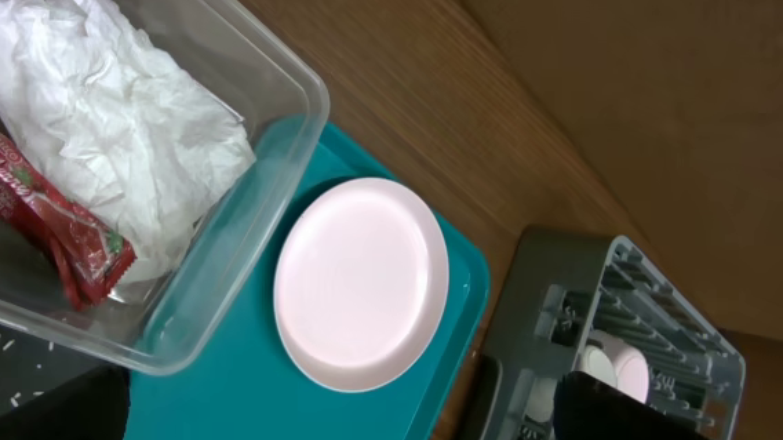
- Tell me the distance from the viewpoint to the white napkin @ x=123, y=130. I need it in mm.
= 268
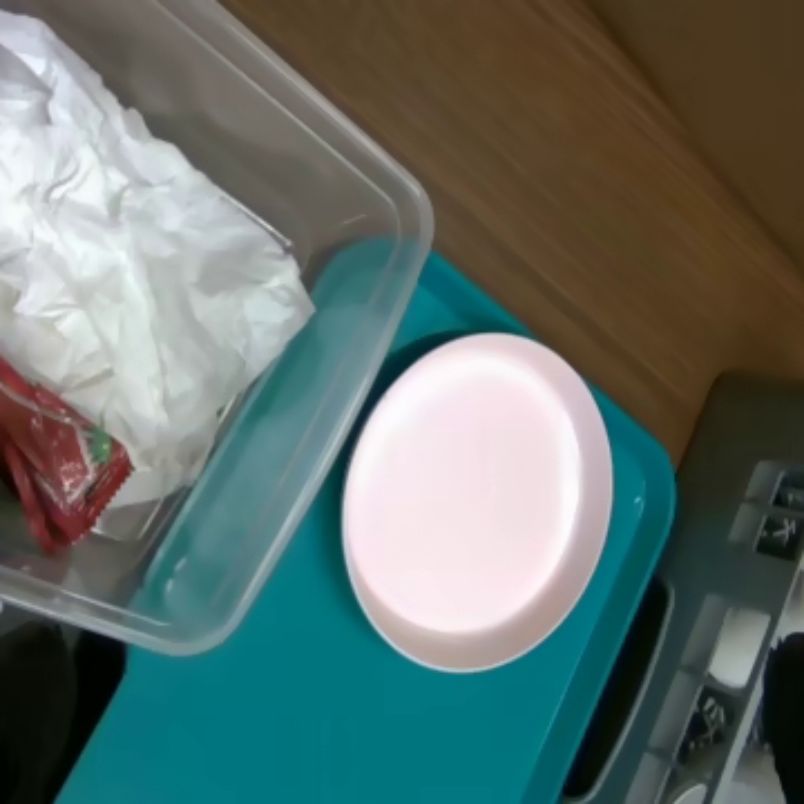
- Tell me the distance from the viewpoint to the teal tray @ x=293, y=715. I need it in mm.
= 369
